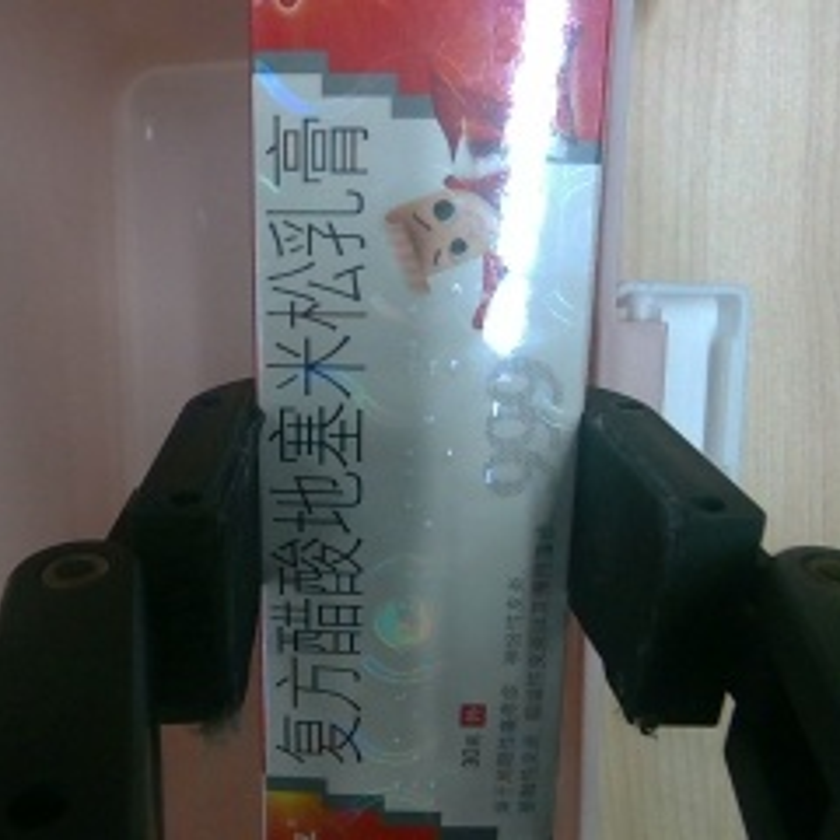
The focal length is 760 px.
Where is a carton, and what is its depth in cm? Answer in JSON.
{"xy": [425, 316], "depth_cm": 8.9}
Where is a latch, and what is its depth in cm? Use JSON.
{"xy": [687, 376], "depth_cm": 14.7}
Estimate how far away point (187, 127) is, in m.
0.257
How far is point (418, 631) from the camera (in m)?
0.095
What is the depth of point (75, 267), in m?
0.242
